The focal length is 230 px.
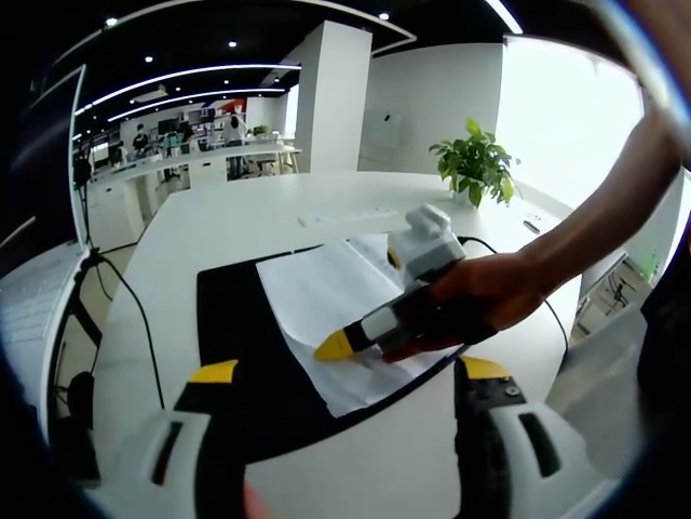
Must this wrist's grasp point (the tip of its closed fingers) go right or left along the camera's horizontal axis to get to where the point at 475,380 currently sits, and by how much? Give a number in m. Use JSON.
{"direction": "right", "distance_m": 0.049}

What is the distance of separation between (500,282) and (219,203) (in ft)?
2.474

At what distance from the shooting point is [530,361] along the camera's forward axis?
230 millimetres

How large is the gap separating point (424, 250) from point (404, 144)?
3253 millimetres

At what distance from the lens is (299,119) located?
265.4 cm

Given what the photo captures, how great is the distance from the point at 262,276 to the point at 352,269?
150mm

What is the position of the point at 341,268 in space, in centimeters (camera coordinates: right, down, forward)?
(-1.2, 1.6, 38.7)

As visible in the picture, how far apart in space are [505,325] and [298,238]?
0.413m

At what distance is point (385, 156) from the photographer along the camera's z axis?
3.276 metres

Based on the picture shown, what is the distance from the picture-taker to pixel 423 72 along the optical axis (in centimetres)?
225.6

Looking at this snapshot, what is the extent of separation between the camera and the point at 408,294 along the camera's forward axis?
205mm

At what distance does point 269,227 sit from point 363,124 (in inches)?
141.84

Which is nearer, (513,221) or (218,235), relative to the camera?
(218,235)

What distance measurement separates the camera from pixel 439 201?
871mm

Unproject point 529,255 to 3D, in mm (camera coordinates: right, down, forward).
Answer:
(152, -3, 147)

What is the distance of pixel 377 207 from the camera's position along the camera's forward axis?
0.699 meters

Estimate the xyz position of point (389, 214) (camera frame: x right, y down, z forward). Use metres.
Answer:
(0.118, -0.129, 0.650)

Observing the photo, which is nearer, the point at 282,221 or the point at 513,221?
the point at 282,221

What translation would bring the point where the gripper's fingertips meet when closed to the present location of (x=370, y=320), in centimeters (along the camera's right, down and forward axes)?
(1.7, -0.1, 9.1)

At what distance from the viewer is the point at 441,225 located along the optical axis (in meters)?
0.225

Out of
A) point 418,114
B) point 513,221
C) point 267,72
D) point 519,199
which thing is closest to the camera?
point 513,221

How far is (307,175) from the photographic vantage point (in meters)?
1.015

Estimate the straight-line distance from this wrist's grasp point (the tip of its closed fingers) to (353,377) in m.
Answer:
0.124

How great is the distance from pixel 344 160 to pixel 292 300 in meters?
2.967

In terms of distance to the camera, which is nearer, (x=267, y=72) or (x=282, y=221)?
(x=282, y=221)

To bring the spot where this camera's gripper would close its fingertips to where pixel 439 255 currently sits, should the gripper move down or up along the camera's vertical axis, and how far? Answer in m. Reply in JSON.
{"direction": "up", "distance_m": 0.062}

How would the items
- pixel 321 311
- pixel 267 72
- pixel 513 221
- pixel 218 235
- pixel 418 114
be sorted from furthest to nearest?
pixel 267 72 → pixel 418 114 → pixel 513 221 → pixel 218 235 → pixel 321 311
